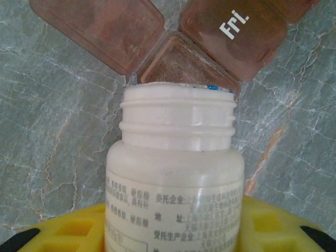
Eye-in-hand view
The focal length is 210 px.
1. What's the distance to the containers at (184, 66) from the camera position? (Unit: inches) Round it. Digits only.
3
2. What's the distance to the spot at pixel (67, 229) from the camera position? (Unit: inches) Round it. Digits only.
3
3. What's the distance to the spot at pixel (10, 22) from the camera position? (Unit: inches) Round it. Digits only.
4
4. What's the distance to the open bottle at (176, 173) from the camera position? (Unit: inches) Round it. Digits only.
2
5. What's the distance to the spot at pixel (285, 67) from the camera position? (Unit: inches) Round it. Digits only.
4
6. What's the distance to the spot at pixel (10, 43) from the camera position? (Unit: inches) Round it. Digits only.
4
